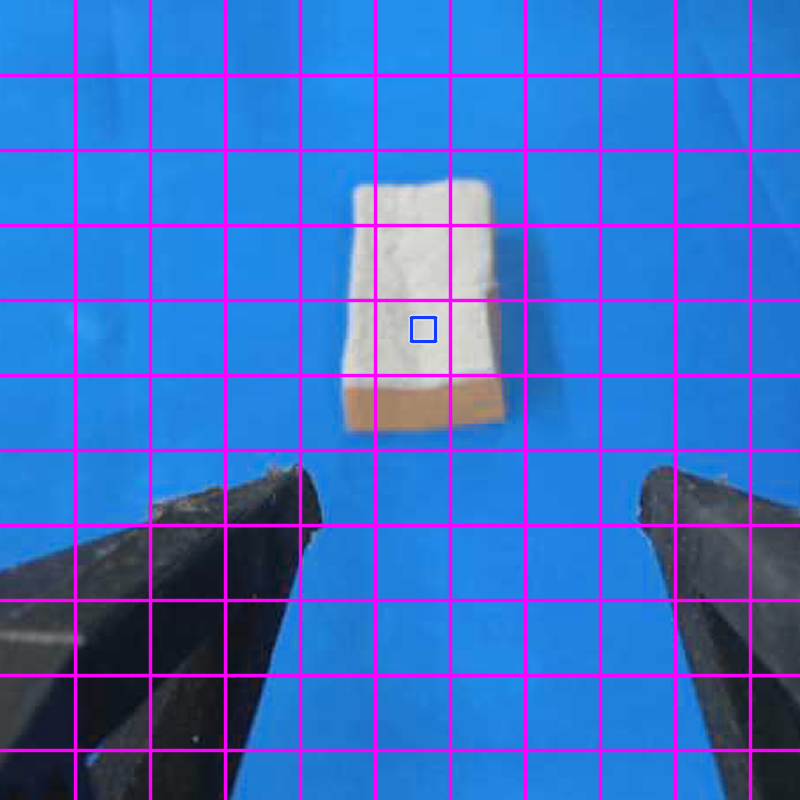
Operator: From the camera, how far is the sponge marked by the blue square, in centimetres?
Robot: 42.5 cm
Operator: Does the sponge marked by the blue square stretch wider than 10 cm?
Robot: no
